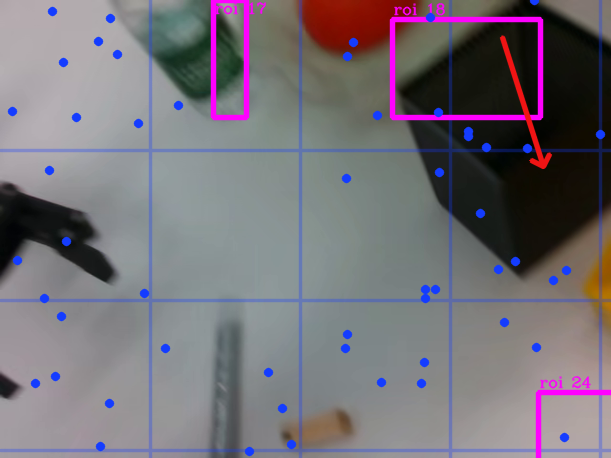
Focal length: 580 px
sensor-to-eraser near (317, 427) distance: 30.5 centimetres
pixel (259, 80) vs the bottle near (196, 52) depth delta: 5.8 centimetres
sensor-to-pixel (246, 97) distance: 44.2 centimetres
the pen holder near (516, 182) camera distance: 23.1 centimetres
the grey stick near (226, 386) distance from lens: 33.3 centimetres
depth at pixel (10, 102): 55.8 centimetres
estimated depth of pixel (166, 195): 42.5 centimetres
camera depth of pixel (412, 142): 36.7 centimetres
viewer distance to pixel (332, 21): 40.0 centimetres
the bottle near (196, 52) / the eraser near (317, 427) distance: 25.0 centimetres
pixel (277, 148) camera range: 40.7 centimetres
